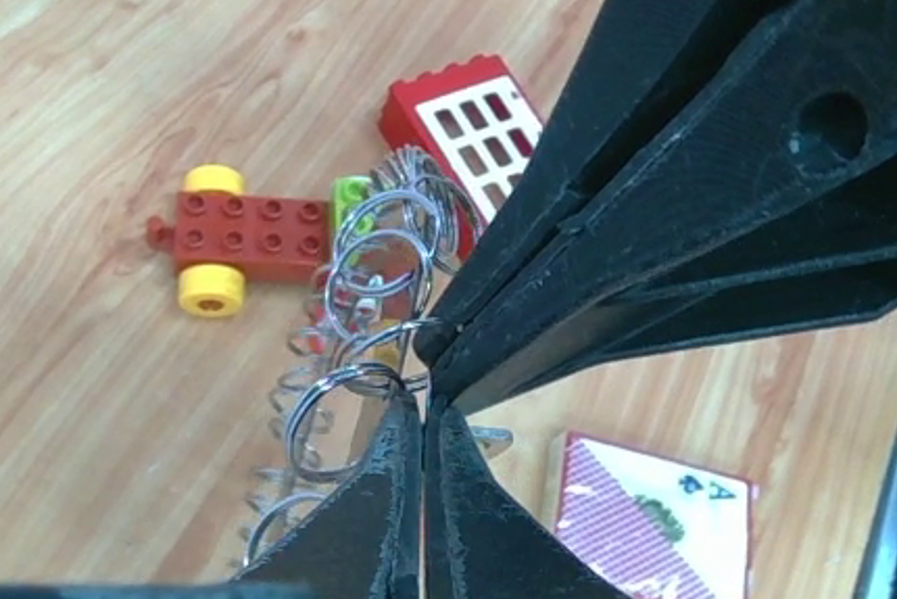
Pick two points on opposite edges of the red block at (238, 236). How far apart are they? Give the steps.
Physical size ≈ 3.0 cm
Edge pixels: (236, 268), (241, 198)
Size in the image = √((241 - 236)² + (268 - 198)²) = 70 px
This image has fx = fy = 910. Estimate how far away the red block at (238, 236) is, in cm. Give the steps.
Depth = focal length · physical size / size in the image = 910 · 3.0 / 70 = 39.0 cm
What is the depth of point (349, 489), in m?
0.106
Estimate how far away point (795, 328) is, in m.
0.147
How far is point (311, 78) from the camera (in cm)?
45.4
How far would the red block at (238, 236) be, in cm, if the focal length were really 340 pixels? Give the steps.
Depth = focal length · physical size / size in the image = 340 · 3.0 / 70 = 14.6 cm
